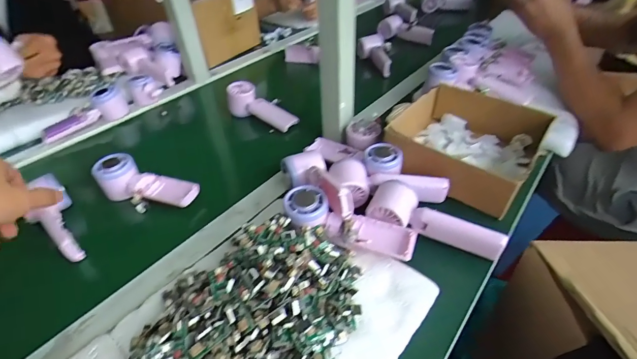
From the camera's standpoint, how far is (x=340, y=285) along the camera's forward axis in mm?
370

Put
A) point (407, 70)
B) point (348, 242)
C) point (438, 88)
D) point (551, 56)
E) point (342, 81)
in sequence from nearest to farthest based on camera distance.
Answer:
point (348, 242), point (342, 81), point (438, 88), point (551, 56), point (407, 70)

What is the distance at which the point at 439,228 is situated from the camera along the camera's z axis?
42.3 centimetres

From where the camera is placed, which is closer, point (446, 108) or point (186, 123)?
point (446, 108)

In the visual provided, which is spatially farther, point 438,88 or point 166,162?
point 166,162

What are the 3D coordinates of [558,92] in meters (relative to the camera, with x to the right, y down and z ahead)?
(0.504, -0.183, 0.711)

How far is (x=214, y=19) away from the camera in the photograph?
833 millimetres

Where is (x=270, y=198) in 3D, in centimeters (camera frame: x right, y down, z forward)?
(-7.1, 2.7, 49.6)

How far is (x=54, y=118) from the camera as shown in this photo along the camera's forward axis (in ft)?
2.307

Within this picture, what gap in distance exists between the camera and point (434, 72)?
24.56 inches

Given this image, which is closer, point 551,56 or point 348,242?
point 348,242

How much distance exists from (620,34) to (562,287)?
0.668 meters

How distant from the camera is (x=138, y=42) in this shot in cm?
80.5

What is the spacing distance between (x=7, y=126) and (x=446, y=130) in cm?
84.5

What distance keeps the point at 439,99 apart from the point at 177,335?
21.86 inches

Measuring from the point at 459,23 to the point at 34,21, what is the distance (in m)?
1.203

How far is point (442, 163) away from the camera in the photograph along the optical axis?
1.594 ft

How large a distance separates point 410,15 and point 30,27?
1.027 metres

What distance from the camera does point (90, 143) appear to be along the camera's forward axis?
710mm

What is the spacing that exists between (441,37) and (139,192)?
1.079m

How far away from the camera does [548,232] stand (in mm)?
862

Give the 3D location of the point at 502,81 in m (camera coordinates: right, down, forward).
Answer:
(0.361, -0.192, 0.663)

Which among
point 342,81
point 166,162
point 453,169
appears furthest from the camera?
point 166,162
